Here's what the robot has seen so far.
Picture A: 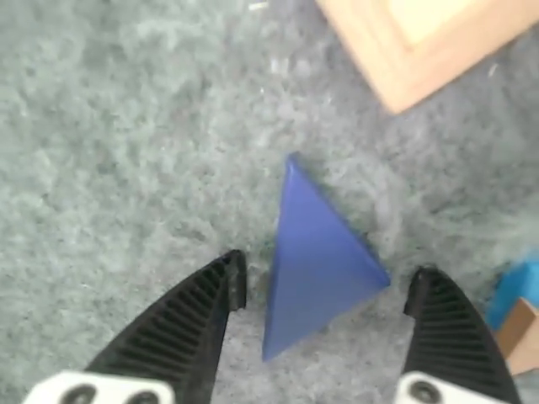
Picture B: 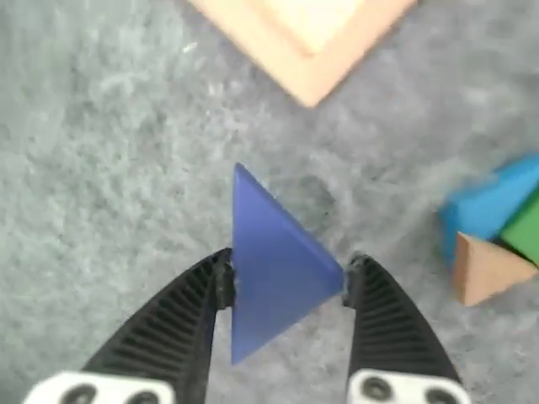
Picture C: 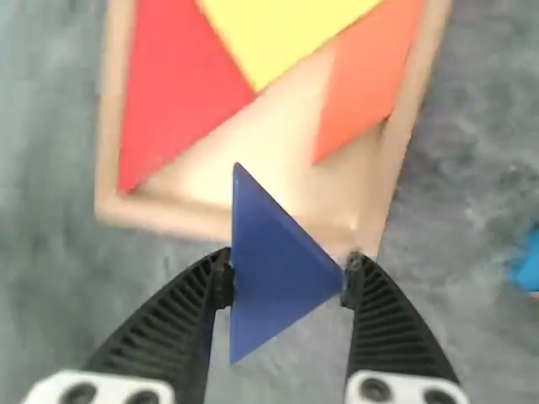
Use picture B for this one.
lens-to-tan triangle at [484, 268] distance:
13.2cm
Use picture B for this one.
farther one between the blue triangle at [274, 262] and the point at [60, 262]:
the point at [60, 262]
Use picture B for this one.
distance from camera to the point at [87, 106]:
12.2cm
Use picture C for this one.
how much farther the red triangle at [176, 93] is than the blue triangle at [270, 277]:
2.6cm
